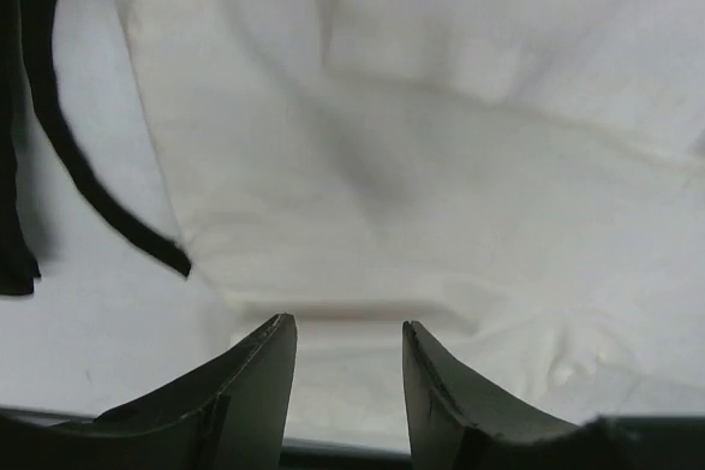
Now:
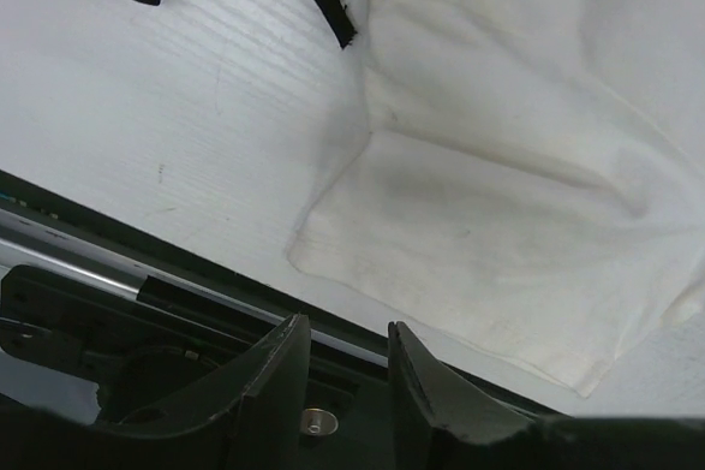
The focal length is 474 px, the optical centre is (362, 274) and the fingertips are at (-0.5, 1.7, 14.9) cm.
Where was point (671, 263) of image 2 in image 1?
[529, 348]
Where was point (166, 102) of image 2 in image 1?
[72, 336]
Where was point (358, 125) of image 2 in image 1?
[225, 313]
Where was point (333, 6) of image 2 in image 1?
[169, 252]
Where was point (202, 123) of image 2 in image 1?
[106, 342]
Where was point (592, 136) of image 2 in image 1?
[415, 280]
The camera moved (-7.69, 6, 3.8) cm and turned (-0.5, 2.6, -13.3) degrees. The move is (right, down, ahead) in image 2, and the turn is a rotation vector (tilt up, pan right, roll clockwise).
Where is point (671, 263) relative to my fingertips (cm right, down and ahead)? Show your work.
Match in image 1: (529, 348)
Lens distortion: small
Without the rotation = (529, 348) rotated by (0.5, -2.6, 13.3) degrees = (485, 376)
Disparity in x = 485 - 671 = -186 px
Pixels from centre = 485 - 362 = 123 px
Depth = (focal length * move right - pixels from centre * move ahead) / disparity = (474 * (-7.69) - 123 * 3.8) / (-186) = (-3645.06 - 467.4) / (-186) = -4112.46 / (-186) = 22.1 cm
Right of the camera ~ 14.6 cm
Down from the camera ~ -0.5 cm
Offset = (right, down, depth) - fingertips = (14.6, -0.5, 22.1) - (-0.5, 1.7, 14.9) = (15.1, -2.2, 7.2) cm
Is that point where the fingertips would close? no
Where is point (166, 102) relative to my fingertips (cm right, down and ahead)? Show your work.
Match in image 1: (72, 336)
Lens distortion: small
Without the rotation = (72, 336) rotated by (0.5, -2.6, 13.3) degrees = (36, 261)
Disparity in y = 261 - 102 = 159 px
Pixels from centre = 261 - 274 = -13 px
Depth = (focal length * move down - pixels from centre * move ahead) / disparity = (474 * 6 - (-13) * 3.8) / 159 = (2844 - (-49.4)) / 159 = 2893.4 / 159 = 18.2 cm
Right of the camera = (x - centre x) * depth / focal length = (166 - 362) * 18.2 / 474 = -7.5 cm
Down from the camera = (y - centre y) * depth / focal length = (102 - 274) * 18.2 / 474 = -6.6 cm
Offset = (right, down, depth) - fingertips = (-7.5, -6.6, 18.2) - (-0.5, 1.7, 14.9) = (-7.0, -8.3, 3.3) cm
Is that point where the fingertips would close? no
